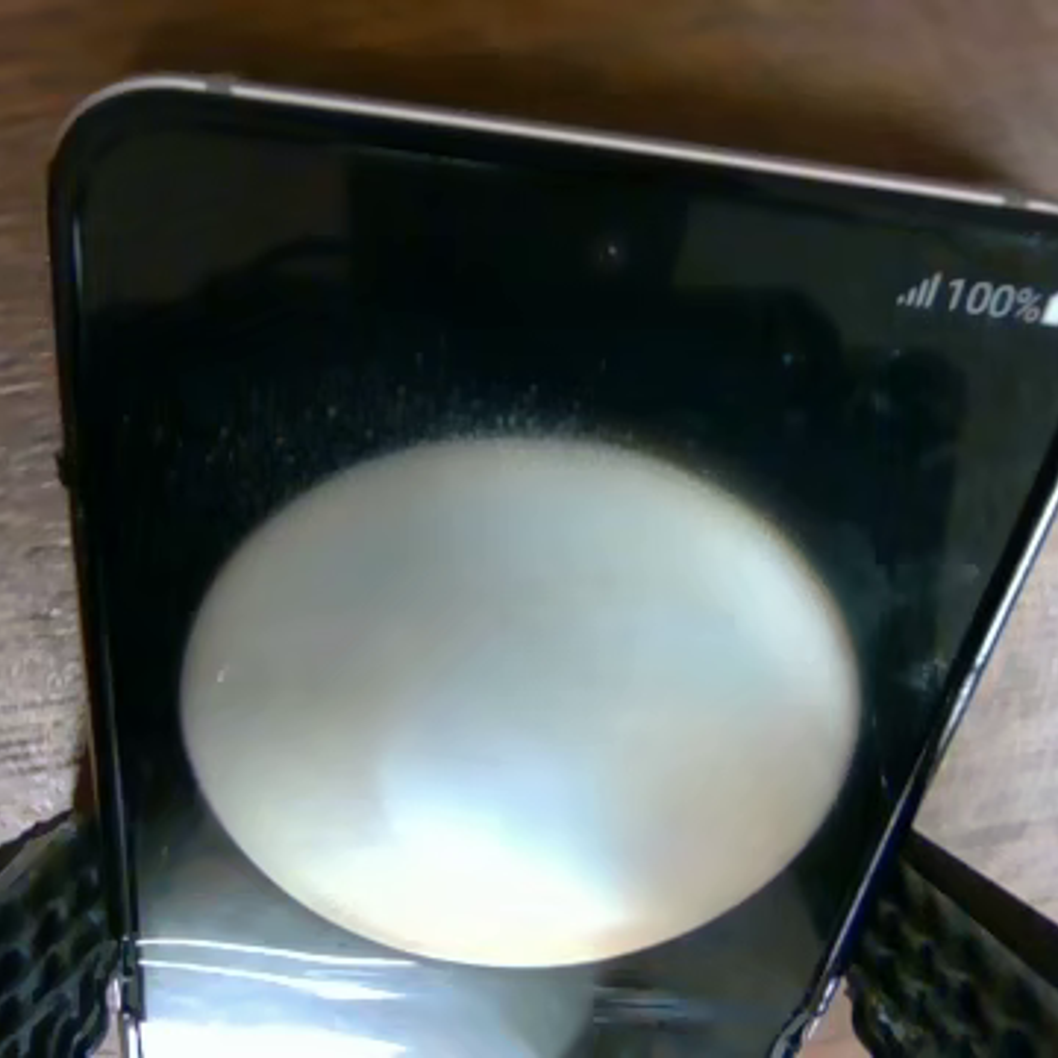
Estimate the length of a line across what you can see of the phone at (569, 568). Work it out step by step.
Real span ≈ 7.5 cm
Edges: (77, 565), (1024, 571)
Span in pixels = √((1024 − 77)² + (571 − 565)²) = 947 px
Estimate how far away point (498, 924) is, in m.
0.089
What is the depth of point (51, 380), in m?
0.075
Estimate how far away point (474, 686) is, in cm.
7.7
